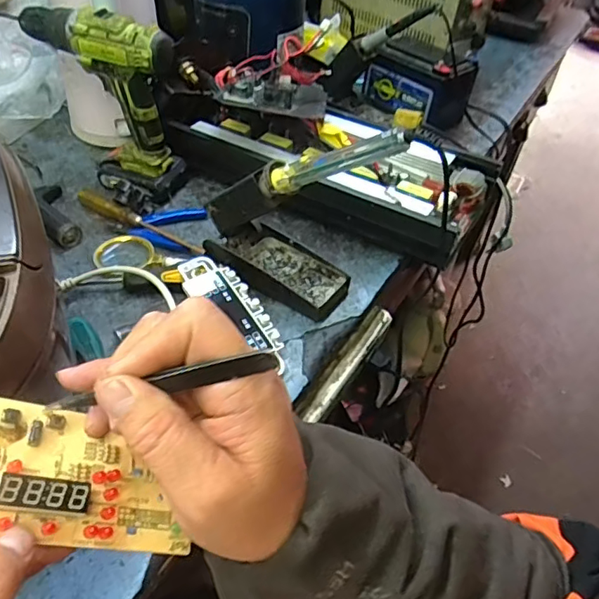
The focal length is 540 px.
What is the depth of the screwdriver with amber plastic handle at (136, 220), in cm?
67.9
